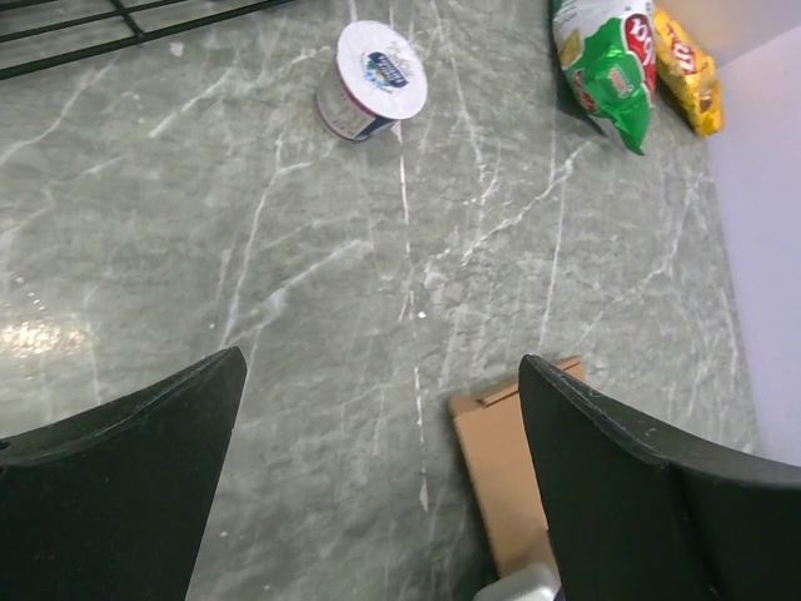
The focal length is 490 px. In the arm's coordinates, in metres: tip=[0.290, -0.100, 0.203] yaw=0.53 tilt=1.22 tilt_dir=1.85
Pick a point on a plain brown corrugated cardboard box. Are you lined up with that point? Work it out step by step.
Plain brown corrugated cardboard box: at (488, 418)
Where the gripper would land if lowered straight down: (217, 397)
Gap right in the picture ~ 0.203 m
Gap up in the picture ~ -0.007 m
Picture right, in the arm's axes = (cos(yaw), sin(yaw)) = (cos(0.53), sin(0.53)) = (0.863, 0.506)
Picture up, in the arm's axes = (-sin(yaw), cos(yaw)) = (-0.506, 0.863)
Move = gap right * picture right + gap up * picture up = 0.203 * (0.863, 0.506) + (-0.007) * (-0.506, 0.863) = (0.179, 0.097) m
New position = tip + move = (0.290, -0.100) + (0.179, 0.097) = (0.469, -0.003) m
Distance to move = sqrt(0.179**2 + 0.097**2) = 0.204 m
Lined up (within 0.02 m)? 0.204 >= 0.02, so no
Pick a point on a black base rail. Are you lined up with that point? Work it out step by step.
Black base rail: at (29, 21)
Where the gripper would land if lowered straight down: (217, 397)
Gap right in the picture ~ -0.131 m
Gap up in the picture ~ 0.206 m
Picture right, in the arm's axes = (cos(yaw), sin(yaw)) = (cos(0.53), sin(0.53)) = (0.863, 0.506)
Picture up, in the arm's axes = (-sin(yaw), cos(yaw)) = (-0.506, 0.863)
Move = gap right * picture right + gap up * picture up = -0.131 * (0.863, 0.506) + 0.206 * (-0.506, 0.863) = (-0.217, 0.111) m
New position = tip + move = (0.290, -0.100) + (-0.217, 0.111) = (0.073, 0.011) m
Distance to move = sqrt((-0.217)**2 + 0.111**2) = 0.244 m
Lined up (within 0.02 m)? 0.244 >= 0.02, so no
